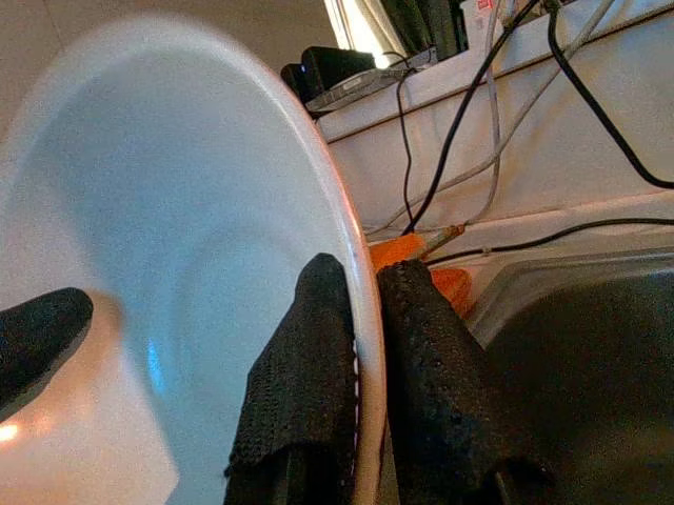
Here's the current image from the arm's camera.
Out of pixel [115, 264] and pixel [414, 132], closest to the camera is pixel [115, 264].
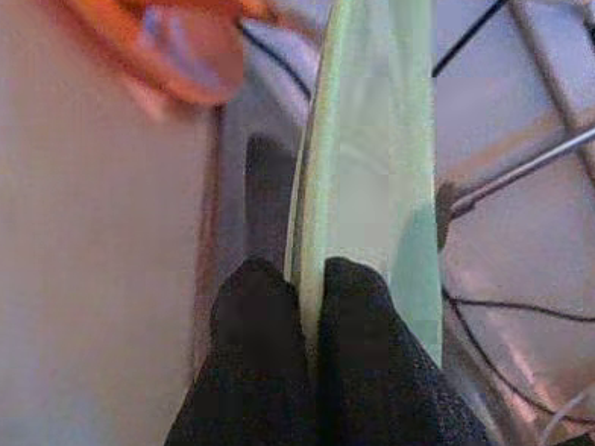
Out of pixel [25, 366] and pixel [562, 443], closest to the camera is pixel [25, 366].
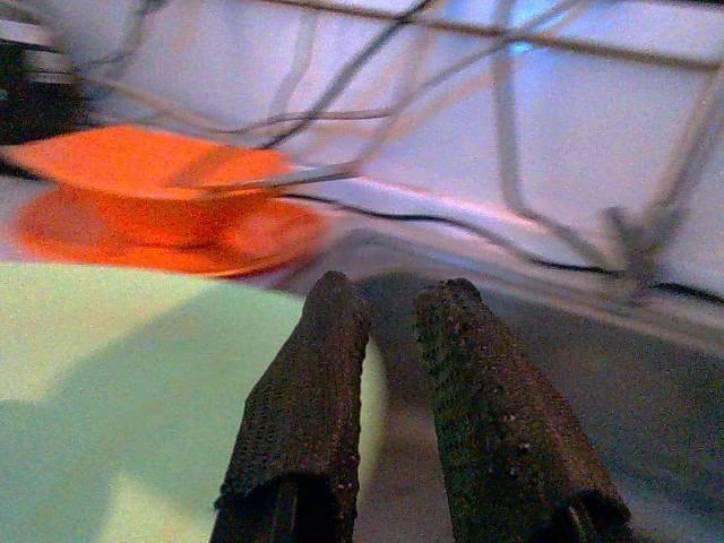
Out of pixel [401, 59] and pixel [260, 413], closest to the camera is pixel [260, 413].
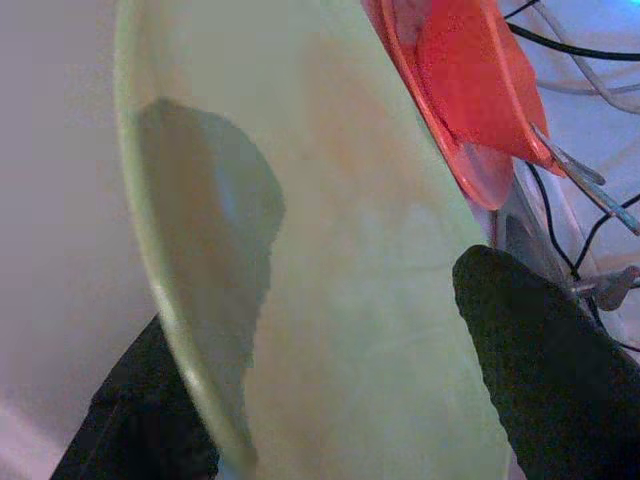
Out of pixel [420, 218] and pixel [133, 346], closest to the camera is pixel [133, 346].
